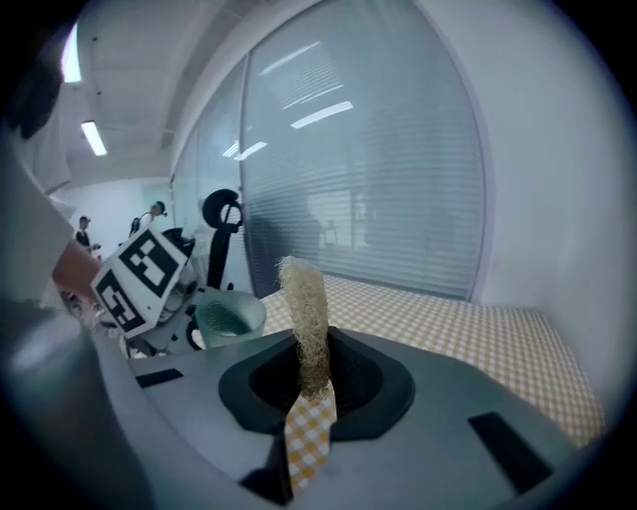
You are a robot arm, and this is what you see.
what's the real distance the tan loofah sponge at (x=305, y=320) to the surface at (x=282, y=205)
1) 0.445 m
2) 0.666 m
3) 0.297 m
2
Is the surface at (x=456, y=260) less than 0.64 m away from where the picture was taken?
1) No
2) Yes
2
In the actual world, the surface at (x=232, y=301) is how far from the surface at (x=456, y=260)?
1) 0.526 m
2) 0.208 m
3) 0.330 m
1
